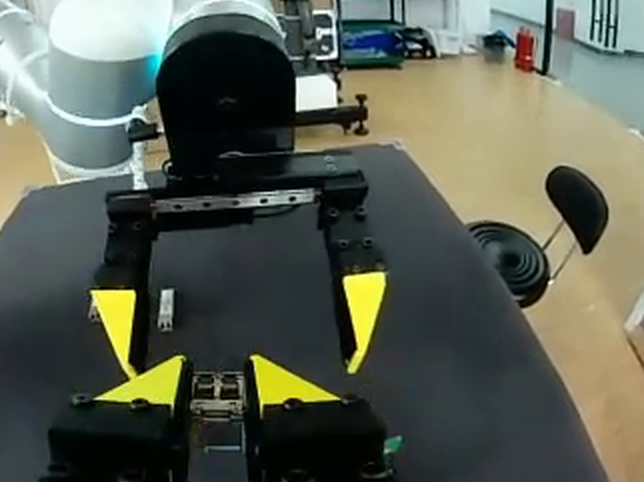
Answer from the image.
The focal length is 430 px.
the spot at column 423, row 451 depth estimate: 12 in
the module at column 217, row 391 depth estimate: 4 in
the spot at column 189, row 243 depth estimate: 20 in
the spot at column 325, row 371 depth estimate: 15 in
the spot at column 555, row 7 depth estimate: 126 in
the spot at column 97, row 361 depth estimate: 14 in
